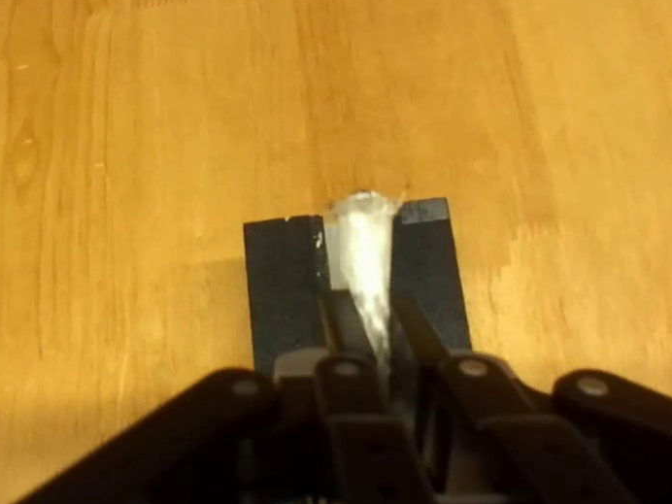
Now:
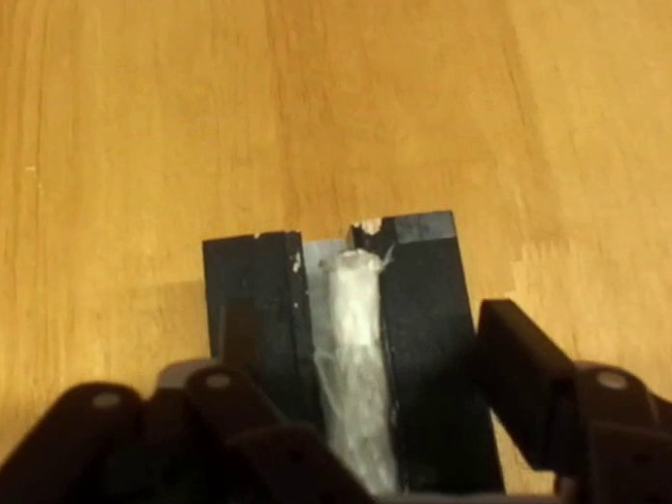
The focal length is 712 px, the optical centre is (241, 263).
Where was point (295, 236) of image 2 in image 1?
[318, 219]
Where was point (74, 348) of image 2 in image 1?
[137, 314]
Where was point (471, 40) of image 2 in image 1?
[476, 48]
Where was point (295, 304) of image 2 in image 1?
[317, 273]
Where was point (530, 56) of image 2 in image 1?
[529, 62]
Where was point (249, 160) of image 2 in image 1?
[282, 156]
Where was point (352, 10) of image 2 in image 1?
[372, 24]
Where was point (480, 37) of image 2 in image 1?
[484, 46]
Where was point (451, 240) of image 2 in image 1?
[444, 221]
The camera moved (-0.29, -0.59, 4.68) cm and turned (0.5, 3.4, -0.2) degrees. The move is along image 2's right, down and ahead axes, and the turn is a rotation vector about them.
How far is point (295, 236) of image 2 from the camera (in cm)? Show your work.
Match in image 1: (318, 219)
Lens distortion: small
With the camera's turn undone = (318, 219) rotated by (-0.5, -3.4, 0.2) degrees = (276, 226)
Disparity in x = 276 - 295 = -19 px
Pixels from centre = 276 - 241 = 35 px
Depth = (focal length × move right - pixels from centre × move ahead) / disparity = (712 × (-0.29) - 35 × 4.68) / (-19) = (-206.48 - 163.8) / (-19) = -370.28 / (-19) = 19.5 cm
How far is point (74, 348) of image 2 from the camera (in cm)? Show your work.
Match in image 1: (137, 314)
Lens distortion: small
With the camera's turn undone = (137, 314) rotated by (-0.5, -3.4, 0.2) degrees = (93, 320)
Disparity in y = 320 - 348 = -28 px
Pixels from centre = 320 - 263 = 57 px
Depth = (focal length × move down - pixels from centre × move ahead) / disparity = (712 × (-0.59) - 57 × 4.68) / (-28) = (-420.08 - 266.76) / (-28) = -686.84 / (-28) = 24.5 cm
